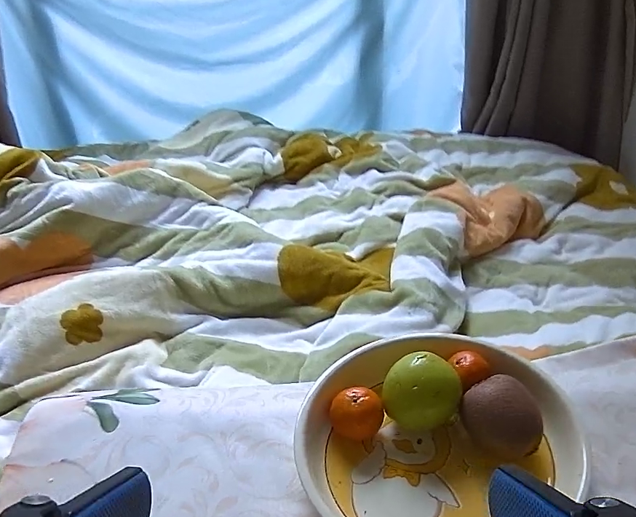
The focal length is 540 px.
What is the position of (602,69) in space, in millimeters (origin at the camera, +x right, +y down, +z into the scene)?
(731, -523, 1227)

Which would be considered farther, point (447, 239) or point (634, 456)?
point (447, 239)

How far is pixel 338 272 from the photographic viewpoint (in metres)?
0.762

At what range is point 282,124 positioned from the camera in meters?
1.502

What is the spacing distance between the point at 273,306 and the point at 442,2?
1.058m

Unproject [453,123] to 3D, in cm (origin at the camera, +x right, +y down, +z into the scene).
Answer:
(39.7, -41.0, 155.1)

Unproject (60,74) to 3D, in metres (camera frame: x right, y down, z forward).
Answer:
(-0.716, -0.545, 1.358)

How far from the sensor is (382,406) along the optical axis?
34.8 centimetres

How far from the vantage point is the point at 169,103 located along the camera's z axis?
1.441 metres

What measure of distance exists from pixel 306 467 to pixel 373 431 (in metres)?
0.060

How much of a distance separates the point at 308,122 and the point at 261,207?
56.5 cm

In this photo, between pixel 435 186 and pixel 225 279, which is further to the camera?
pixel 435 186

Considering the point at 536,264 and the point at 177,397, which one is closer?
the point at 177,397

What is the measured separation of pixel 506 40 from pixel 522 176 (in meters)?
0.410

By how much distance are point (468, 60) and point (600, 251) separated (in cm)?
69.9

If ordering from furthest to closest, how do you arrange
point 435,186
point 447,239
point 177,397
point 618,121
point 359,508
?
point 618,121 → point 435,186 → point 447,239 → point 177,397 → point 359,508

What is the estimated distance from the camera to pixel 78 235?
83.9cm

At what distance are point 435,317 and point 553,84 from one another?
38.36 inches

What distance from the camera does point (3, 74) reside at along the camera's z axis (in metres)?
1.211

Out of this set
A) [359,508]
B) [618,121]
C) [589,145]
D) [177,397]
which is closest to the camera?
[359,508]

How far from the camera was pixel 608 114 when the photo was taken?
4.132ft

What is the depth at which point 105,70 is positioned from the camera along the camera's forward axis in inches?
54.10

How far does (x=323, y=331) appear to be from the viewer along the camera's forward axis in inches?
27.84
